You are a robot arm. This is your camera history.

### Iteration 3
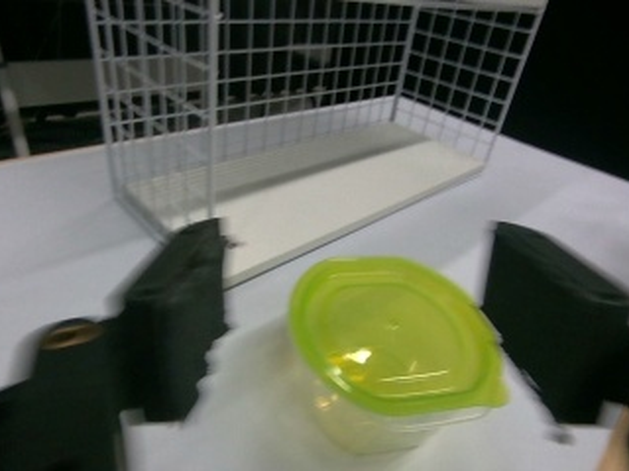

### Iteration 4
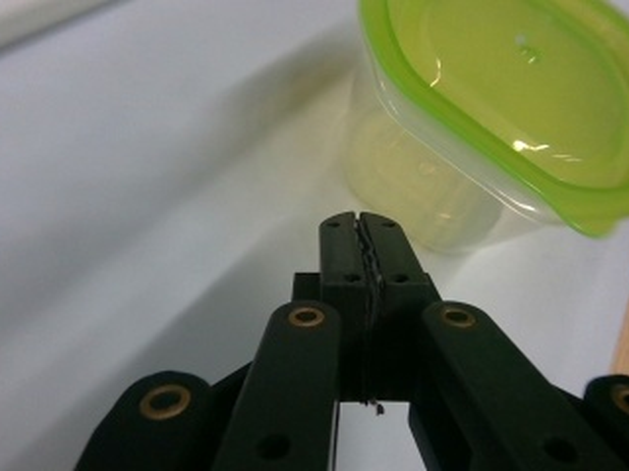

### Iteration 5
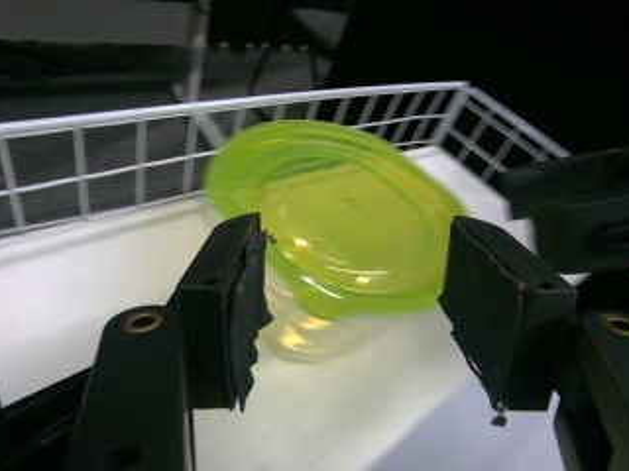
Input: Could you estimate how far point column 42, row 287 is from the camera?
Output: 16.9 centimeters.
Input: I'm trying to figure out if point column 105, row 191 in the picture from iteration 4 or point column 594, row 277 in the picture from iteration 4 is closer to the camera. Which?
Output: Point column 105, row 191 in the picture from iteration 4.
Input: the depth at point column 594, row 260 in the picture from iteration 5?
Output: 13.8 centimeters.
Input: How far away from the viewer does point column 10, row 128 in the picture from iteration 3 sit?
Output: 146.5 centimeters.
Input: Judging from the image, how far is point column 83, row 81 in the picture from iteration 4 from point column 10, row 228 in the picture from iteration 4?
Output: 5.6 centimeters.
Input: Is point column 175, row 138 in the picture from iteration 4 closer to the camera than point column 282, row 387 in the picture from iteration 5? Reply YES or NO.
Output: YES.
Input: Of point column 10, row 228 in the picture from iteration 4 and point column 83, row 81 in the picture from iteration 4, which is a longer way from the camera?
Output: Point column 83, row 81 in the picture from iteration 4.
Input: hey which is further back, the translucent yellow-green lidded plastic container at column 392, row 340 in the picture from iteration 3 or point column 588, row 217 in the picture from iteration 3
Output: Point column 588, row 217 in the picture from iteration 3.
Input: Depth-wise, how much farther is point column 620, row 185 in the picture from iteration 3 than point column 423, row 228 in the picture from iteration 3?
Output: 16.9 centimeters.
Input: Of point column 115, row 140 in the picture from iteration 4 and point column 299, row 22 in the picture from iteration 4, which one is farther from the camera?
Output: Point column 299, row 22 in the picture from iteration 4.
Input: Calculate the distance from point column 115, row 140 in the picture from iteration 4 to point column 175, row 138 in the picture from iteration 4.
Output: 1.8 centimeters.
